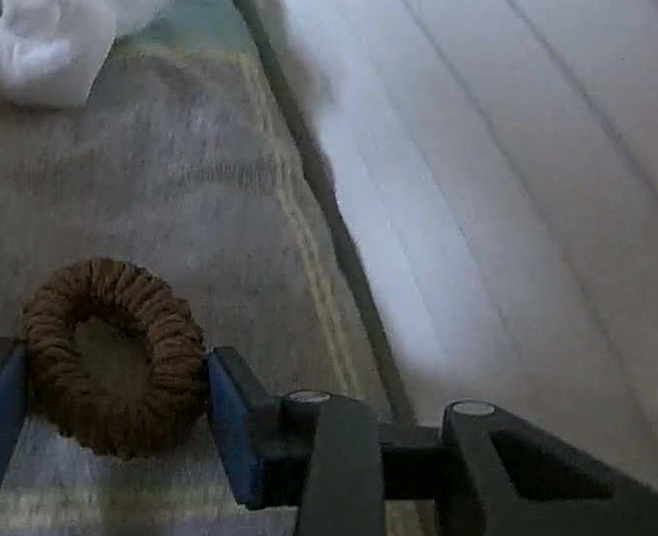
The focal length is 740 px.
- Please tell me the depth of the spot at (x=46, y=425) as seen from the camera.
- 15.0 centimetres.
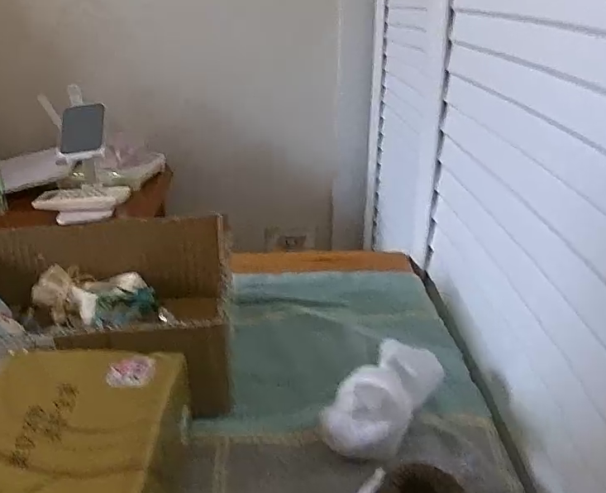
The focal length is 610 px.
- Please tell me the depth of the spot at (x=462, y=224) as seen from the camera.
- 44.2 centimetres.
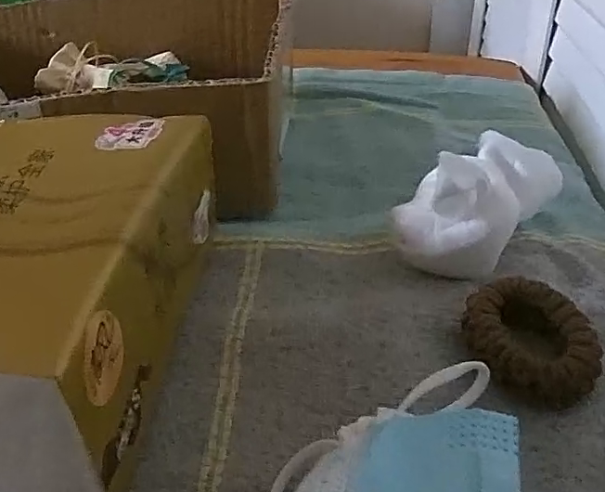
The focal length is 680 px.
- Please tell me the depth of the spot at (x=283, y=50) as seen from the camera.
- 31.0 centimetres.
